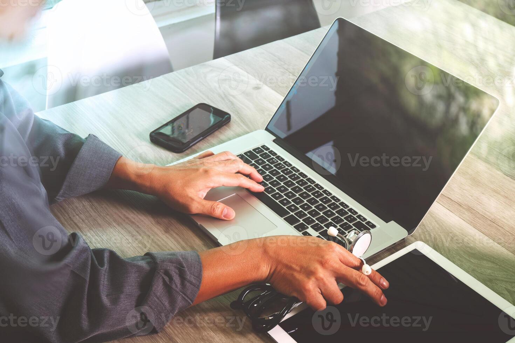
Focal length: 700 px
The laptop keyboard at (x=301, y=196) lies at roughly 99.2 cm from the camera.
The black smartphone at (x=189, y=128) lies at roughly 111.8 cm from the camera.
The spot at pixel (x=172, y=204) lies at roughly 96.6 cm from the camera.
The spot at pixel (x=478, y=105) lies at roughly 91.6 cm from the camera.
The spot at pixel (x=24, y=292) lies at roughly 77.1 cm from the camera.
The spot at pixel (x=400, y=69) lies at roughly 98.6 cm from the camera.
